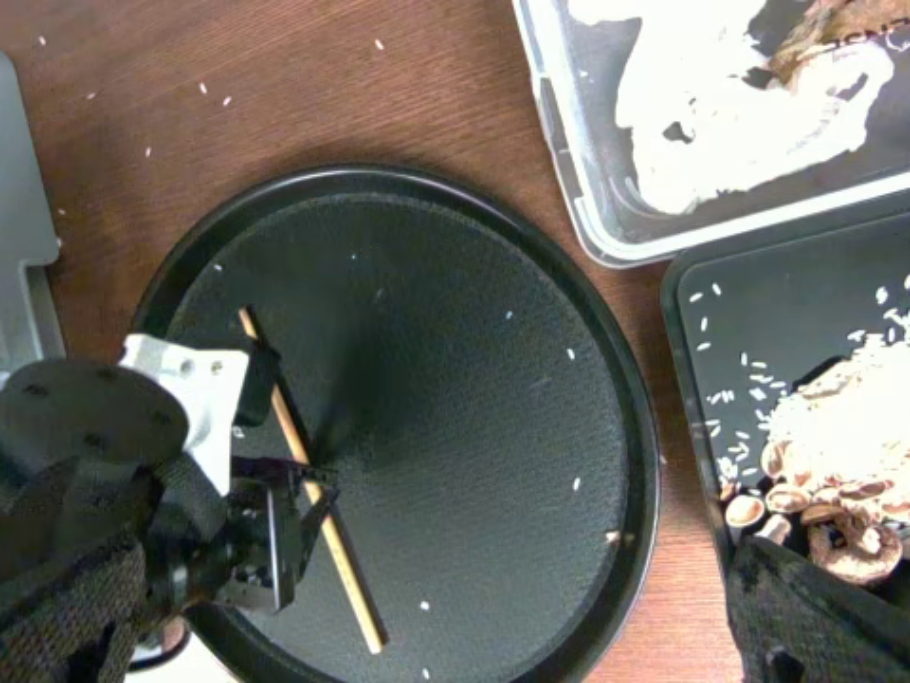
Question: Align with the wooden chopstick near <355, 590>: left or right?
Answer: left

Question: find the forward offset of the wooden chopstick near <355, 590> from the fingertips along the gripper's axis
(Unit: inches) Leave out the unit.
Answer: 8.9

